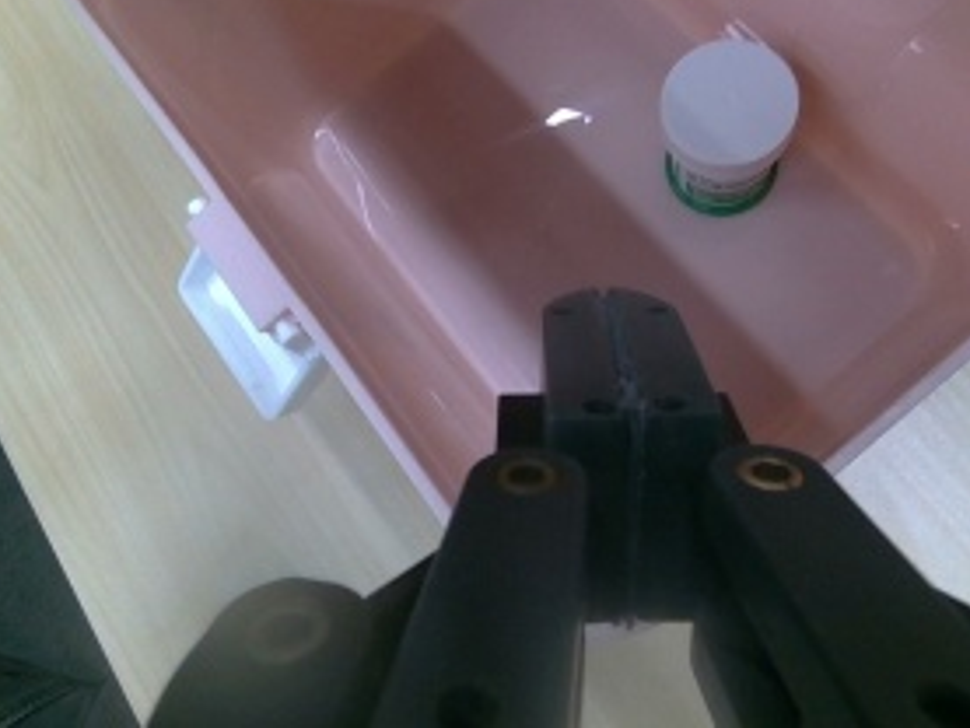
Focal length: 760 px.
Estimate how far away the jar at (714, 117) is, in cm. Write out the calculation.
True size ~ 3.9 cm
Edge pixels: (662, 96), (785, 146)
Apparent size = sqrt((785 - 662)**2 + (146 - 96)**2) = 133 px
Depth = focal length * true size / apparent size = 760 * 3.9 / 133 = 22.3 cm
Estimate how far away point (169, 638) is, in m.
0.279
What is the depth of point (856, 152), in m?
0.261
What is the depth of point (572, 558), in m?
0.063
